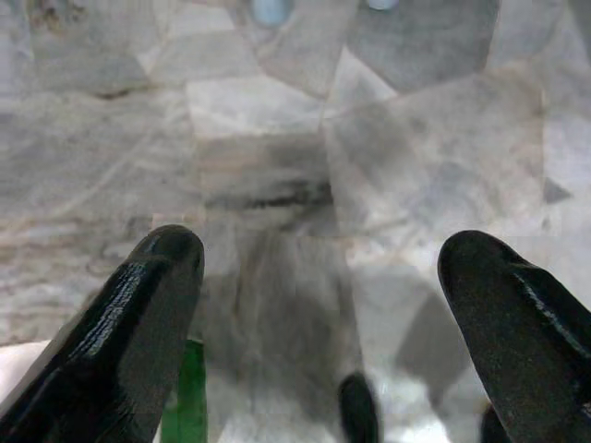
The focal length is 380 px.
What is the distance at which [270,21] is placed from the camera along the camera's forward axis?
0.870 metres

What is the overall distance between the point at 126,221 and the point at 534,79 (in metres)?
0.935

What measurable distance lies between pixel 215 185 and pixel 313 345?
380 millimetres

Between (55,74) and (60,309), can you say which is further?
(55,74)

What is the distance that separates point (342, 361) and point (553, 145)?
615 mm

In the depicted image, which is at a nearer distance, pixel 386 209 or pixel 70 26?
pixel 386 209

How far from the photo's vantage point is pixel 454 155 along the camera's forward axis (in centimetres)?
77.7

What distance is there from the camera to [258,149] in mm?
811

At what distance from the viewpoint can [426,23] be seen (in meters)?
0.865

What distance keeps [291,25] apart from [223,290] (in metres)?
0.628

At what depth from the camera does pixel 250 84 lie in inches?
33.52

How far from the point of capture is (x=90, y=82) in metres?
0.882

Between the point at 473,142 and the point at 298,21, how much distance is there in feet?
1.596

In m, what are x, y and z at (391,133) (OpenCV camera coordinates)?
(0.195, -0.192, 0.799)

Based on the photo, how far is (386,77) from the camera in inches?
32.93

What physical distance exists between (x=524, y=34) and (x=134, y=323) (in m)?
1.049

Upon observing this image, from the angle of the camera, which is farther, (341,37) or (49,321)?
(341,37)

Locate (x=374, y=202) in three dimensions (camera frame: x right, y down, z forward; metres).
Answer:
(0.151, -0.042, 0.756)

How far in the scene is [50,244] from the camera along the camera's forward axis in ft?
2.615

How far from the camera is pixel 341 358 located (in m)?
0.685

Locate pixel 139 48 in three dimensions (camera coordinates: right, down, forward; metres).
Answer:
(-0.381, -0.419, 0.893)
